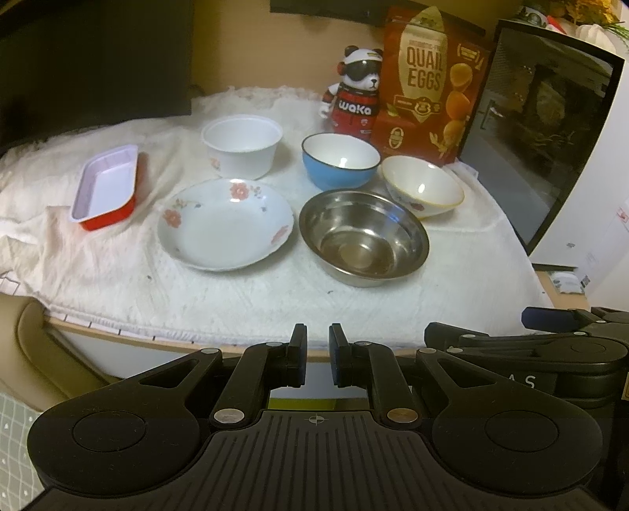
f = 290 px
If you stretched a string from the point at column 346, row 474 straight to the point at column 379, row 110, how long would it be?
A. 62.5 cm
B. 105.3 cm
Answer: A.
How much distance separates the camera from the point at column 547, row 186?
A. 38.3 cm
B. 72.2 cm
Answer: A.
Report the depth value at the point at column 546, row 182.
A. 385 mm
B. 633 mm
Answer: A.
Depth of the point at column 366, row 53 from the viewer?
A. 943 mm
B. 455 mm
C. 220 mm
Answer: B.
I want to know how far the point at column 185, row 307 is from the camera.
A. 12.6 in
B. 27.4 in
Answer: A.
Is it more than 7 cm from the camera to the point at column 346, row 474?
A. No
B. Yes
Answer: A.
